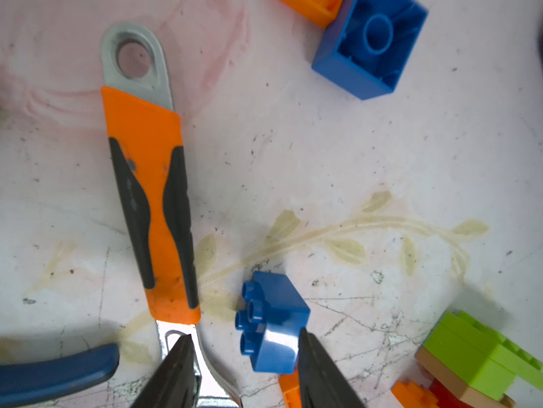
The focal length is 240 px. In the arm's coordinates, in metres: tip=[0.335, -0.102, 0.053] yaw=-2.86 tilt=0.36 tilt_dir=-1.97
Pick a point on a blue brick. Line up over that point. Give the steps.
Blue brick: pixel (281, 311)
Spot straight below the gripper: (230, 297)
Gap right in the picture ≈ 0.017 m
Gap up in the picture ≈ 0.008 m (measured parallel to the ground, though from here the point appears below the landing spot)
Picture right, in the arm's axes = (cos(yaw), sin(yaw)) = (cos(-2.86), sin(-2.86)) = (-0.961, -0.278)
Picture up, in the arm's axes = (-sin(yaw), cos(yaw)) = (0.278, -0.961)
Move = gap right × picture right + gap up × picture up = 0.017 × (-0.961, -0.278) + 0.008 × (0.278, -0.961) = (-0.014, -0.012) m
Target = tip + move = (0.335, -0.102) + (-0.014, -0.012) = (0.321, -0.114) m
Distance to move = √((-0.014)² + (-0.012)²) = 0.018 m
Already lined up (within 0.02 m)? 0.018 < 0.02, so yes
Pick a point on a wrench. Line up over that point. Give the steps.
Wrench: pixel (148, 188)
Spot straight below the gripper: (230, 297)
Gap right in the picture ≈ -0.036 m
Gap up in the picture ≈ 0.057 m
Picture right, in the arm's axes = (cos(yaw), sin(yaw)) = (cos(-2.86), sin(-2.86)) = (-0.961, -0.278)
Picture up, in the arm's axes = (-sin(yaw), cos(yaw)) = (0.278, -0.961)
Move = gap right × picture right + gap up × picture up = -0.036 × (-0.961, -0.278) + 0.057 × (0.278, -0.961) = (0.050, -0.045) m
Target = tip + move = (0.335, -0.102) + (0.050, -0.045) = (0.385, -0.147) m
Distance to move = √(0.050² + (-0.045)²) = 0.067 m
Already lined up (within 0.02 m)? 0.067 ≥ 0.02, so no
